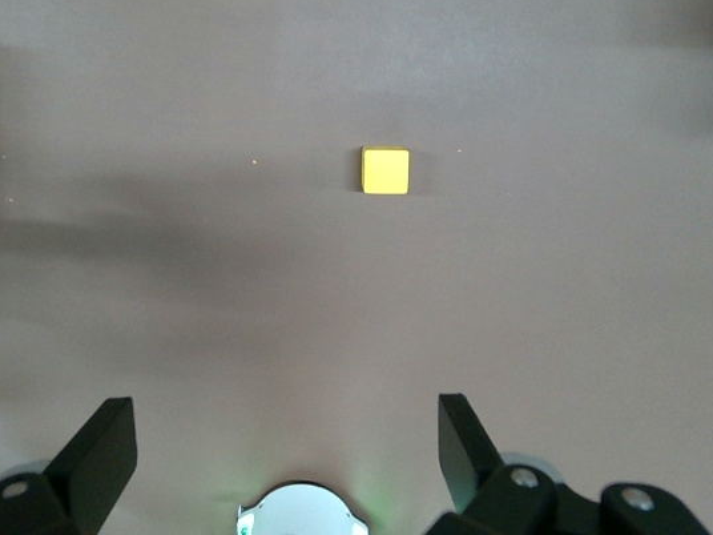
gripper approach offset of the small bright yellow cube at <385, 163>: 0.423 metres
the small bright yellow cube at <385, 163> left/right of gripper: right
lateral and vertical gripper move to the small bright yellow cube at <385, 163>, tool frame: right: 0.086 metres, up: 0.072 metres
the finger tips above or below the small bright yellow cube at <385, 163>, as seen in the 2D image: below
